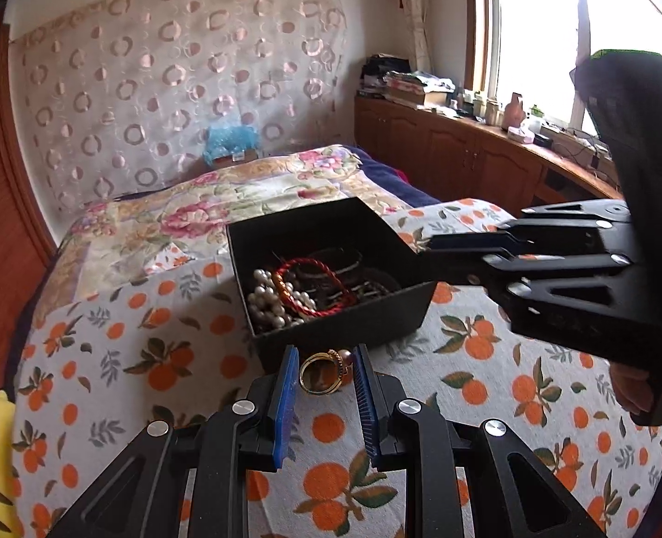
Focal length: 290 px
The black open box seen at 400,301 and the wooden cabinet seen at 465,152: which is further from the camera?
the wooden cabinet
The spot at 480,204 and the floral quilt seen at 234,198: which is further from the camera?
the floral quilt seen at 234,198
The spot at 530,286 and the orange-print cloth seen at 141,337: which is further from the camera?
the orange-print cloth seen at 141,337
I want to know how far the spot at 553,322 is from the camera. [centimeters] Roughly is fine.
7 centimeters
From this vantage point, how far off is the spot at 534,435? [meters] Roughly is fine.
0.14 meters
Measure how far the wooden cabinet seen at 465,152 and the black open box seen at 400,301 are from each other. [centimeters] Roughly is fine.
145 centimeters
